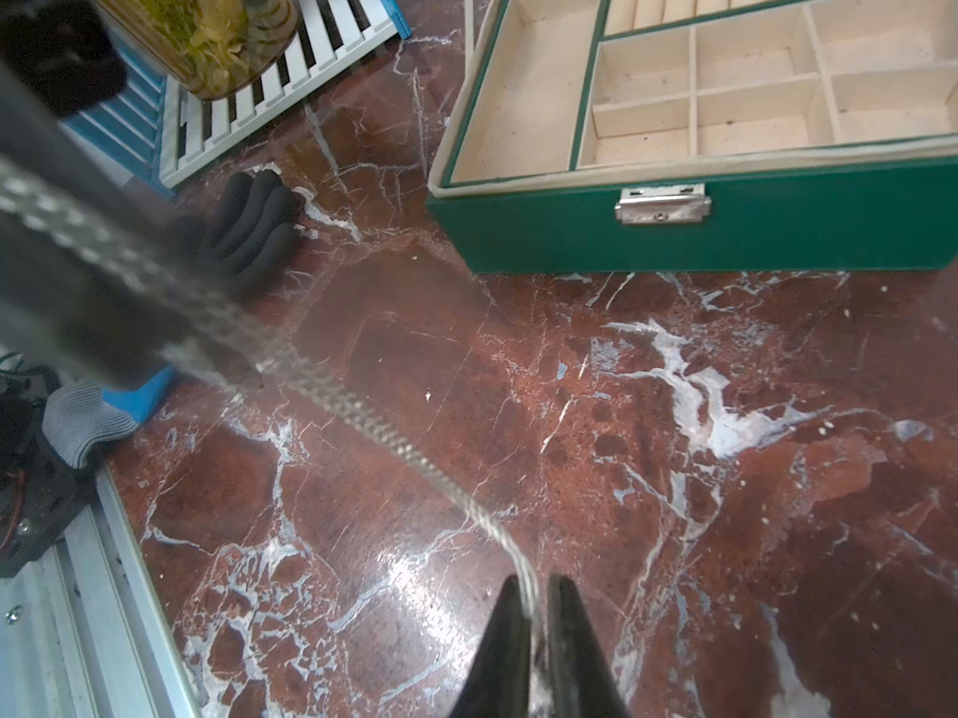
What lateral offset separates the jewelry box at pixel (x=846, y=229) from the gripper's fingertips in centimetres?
12.6 right
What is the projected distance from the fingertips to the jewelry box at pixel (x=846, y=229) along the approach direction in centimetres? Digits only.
10.9
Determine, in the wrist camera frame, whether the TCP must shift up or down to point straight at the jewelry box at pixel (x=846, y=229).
up
